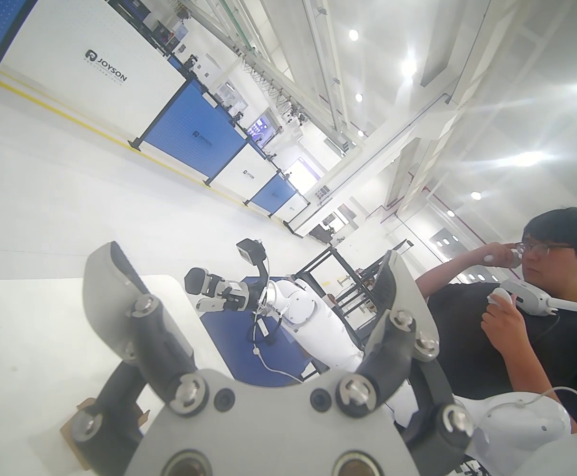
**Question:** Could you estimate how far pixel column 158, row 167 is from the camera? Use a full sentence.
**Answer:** Measured from the camera, pixel column 158, row 167 is 9.8 ft away.

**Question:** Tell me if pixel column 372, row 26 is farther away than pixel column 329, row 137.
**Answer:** No

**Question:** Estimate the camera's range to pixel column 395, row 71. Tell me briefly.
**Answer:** The camera depth at pixel column 395, row 71 is 12.4 ft.

